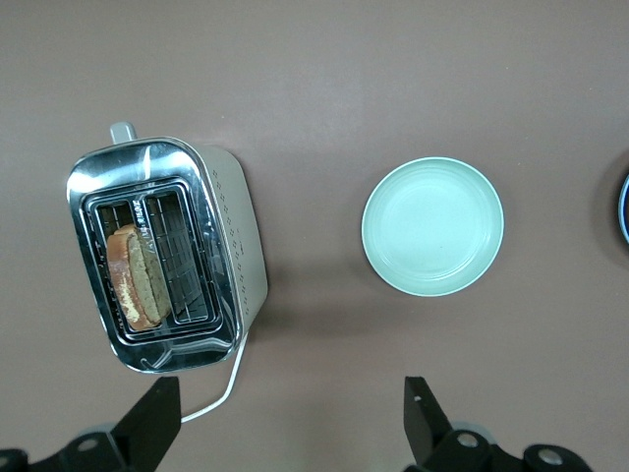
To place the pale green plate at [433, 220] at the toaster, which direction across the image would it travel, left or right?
left
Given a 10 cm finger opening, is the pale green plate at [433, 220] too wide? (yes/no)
yes
